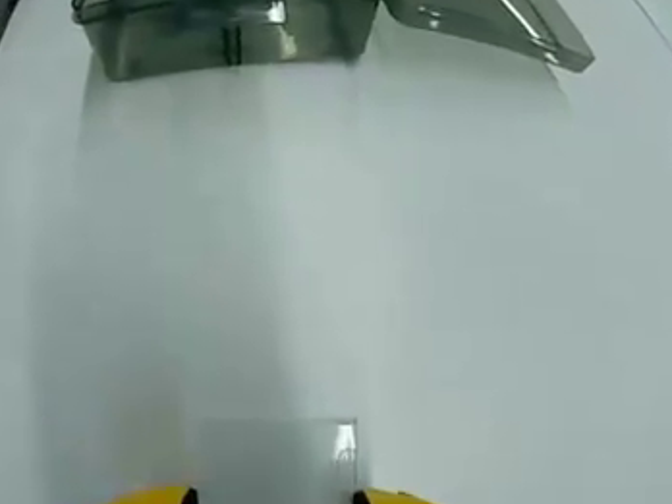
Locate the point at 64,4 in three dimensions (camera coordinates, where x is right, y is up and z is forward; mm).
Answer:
(-146, 153, 167)

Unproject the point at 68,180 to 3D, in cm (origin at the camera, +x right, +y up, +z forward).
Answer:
(-10.1, 3.1, 13.2)

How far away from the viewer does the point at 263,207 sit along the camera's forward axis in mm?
140

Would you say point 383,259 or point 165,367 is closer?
point 165,367

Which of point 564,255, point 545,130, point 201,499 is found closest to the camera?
point 201,499

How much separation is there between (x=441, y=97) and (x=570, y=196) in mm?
74

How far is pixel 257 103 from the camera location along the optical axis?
6.11 inches

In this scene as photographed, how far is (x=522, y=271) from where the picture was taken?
0.150 meters

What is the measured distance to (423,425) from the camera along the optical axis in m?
0.125

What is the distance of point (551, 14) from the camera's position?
0.587ft

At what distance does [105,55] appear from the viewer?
0.130m

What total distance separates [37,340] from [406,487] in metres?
0.137

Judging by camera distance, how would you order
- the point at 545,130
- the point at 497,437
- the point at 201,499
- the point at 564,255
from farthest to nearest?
the point at 545,130
the point at 564,255
the point at 497,437
the point at 201,499

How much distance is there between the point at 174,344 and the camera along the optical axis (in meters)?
0.120

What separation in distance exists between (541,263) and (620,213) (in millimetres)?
72

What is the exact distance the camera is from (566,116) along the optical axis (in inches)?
7.37

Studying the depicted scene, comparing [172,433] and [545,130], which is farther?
[545,130]

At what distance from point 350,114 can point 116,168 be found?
0.093 m

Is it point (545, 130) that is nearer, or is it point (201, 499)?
point (201, 499)

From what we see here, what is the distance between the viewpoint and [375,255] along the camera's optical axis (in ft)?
0.463

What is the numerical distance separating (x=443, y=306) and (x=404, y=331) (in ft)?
0.057

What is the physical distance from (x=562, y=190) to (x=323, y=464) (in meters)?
0.155

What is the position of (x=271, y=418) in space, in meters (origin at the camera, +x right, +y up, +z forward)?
(-0.019, -0.051, 0.118)
